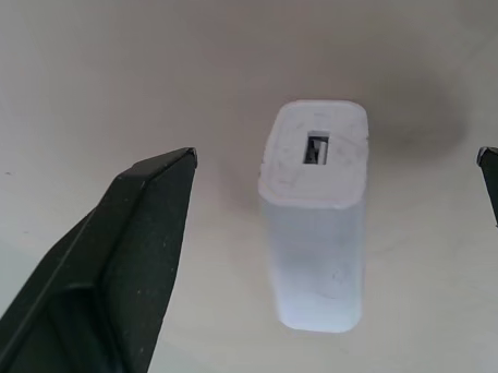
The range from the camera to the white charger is 3 in.
